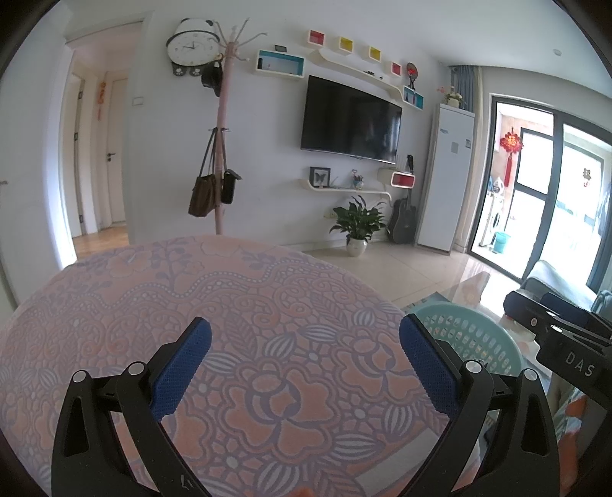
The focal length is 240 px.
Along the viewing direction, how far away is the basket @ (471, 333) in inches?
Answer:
15.2
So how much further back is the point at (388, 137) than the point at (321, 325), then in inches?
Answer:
68.0
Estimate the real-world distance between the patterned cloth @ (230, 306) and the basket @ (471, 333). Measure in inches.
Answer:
18.3
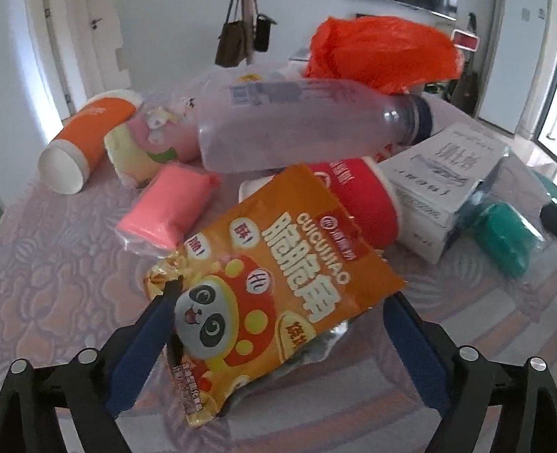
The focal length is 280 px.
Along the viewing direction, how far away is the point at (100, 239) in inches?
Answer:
6.5
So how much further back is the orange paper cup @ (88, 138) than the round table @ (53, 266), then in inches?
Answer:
1.6
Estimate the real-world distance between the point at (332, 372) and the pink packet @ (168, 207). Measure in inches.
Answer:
4.9
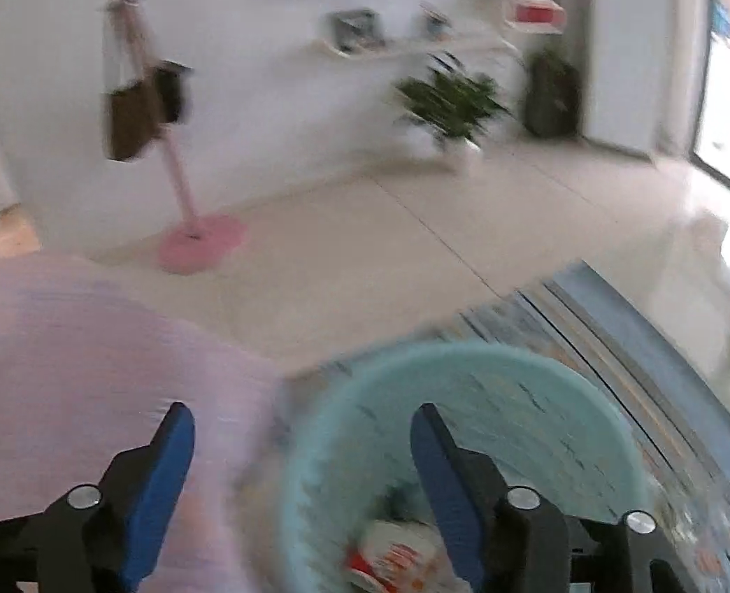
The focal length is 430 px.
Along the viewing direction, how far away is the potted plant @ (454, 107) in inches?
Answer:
65.4
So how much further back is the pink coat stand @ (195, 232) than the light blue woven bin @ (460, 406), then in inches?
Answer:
47.7
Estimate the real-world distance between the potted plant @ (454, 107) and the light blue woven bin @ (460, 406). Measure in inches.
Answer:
62.8
